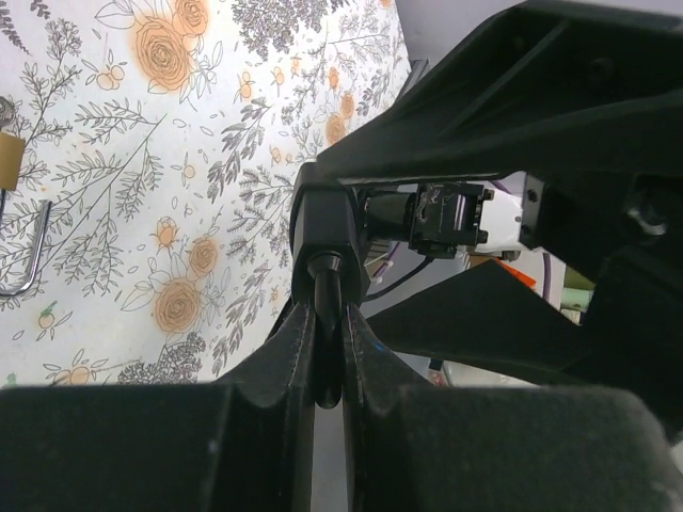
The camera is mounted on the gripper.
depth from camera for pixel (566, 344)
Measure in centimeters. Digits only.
16.6
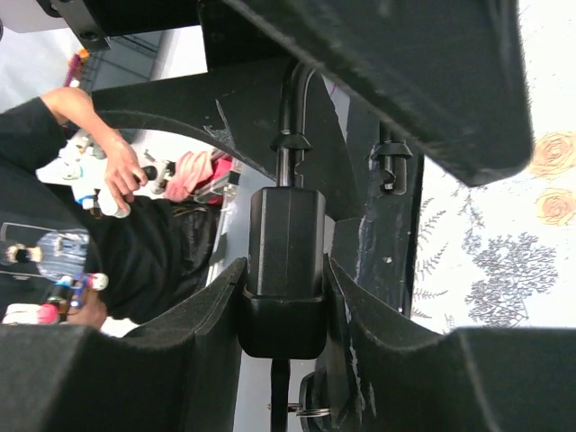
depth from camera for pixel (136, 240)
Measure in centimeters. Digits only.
94.7
